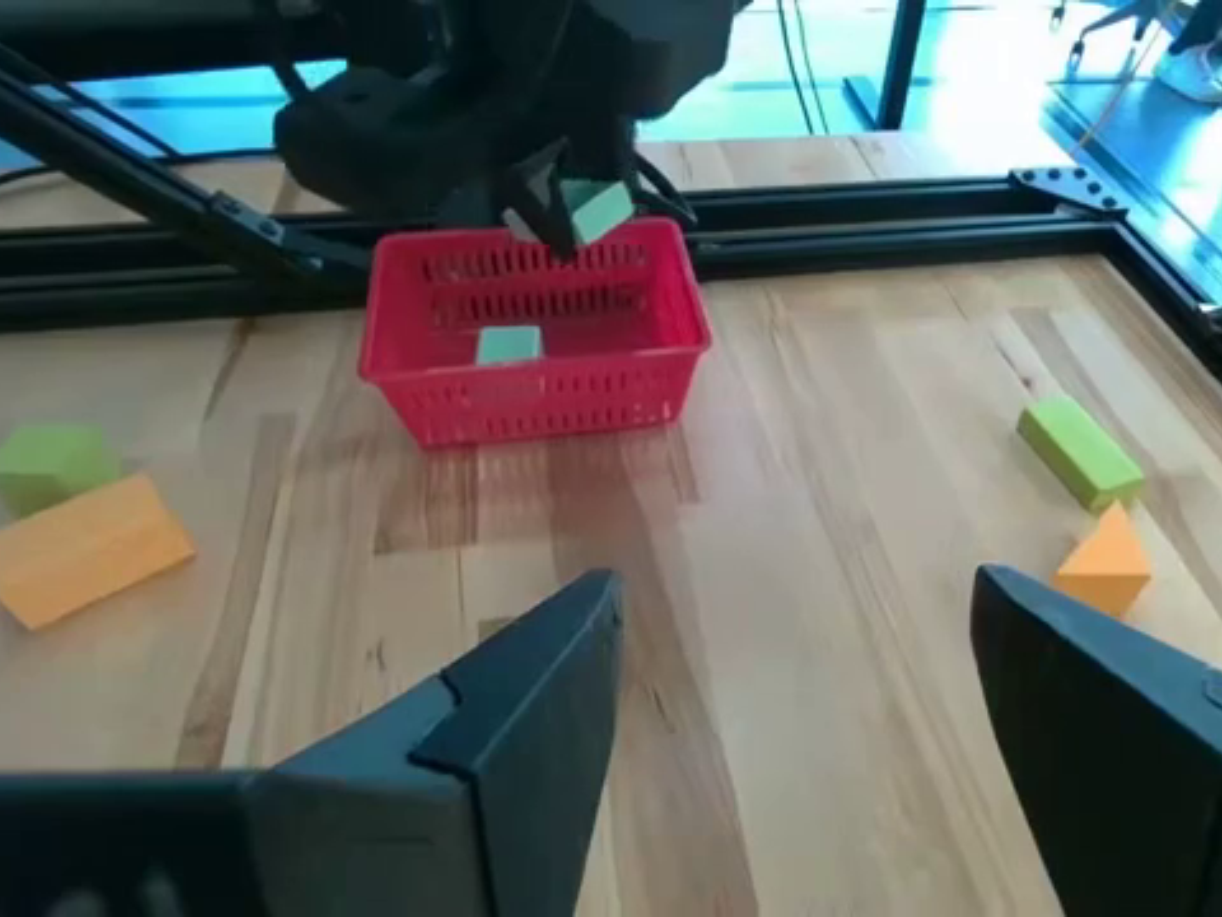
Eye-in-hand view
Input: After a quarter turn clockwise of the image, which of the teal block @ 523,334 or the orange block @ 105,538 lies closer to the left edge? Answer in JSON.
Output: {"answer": "the orange block"}
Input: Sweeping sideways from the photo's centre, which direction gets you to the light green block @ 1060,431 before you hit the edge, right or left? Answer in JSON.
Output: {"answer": "right"}
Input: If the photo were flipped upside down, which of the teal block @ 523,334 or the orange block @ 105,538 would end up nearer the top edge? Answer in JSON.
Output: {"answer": "the orange block"}
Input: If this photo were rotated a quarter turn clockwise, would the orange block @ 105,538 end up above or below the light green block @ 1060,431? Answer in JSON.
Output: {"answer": "above"}
